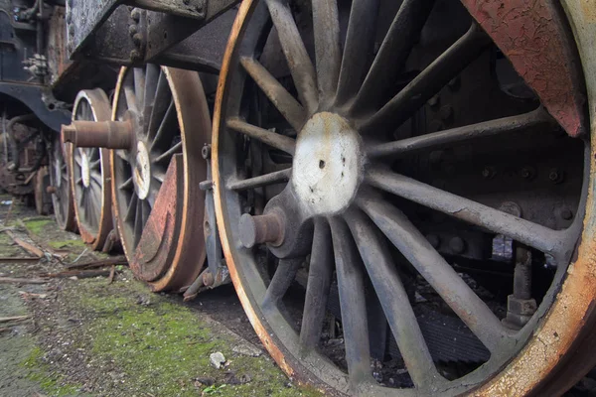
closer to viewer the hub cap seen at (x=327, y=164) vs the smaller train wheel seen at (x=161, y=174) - the hub cap
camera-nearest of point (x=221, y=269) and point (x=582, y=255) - point (x=582, y=255)
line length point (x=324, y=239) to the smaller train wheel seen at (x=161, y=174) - 180 centimetres
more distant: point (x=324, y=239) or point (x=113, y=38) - point (x=113, y=38)
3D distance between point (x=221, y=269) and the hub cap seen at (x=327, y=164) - 100 centimetres
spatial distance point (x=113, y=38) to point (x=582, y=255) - 252 centimetres
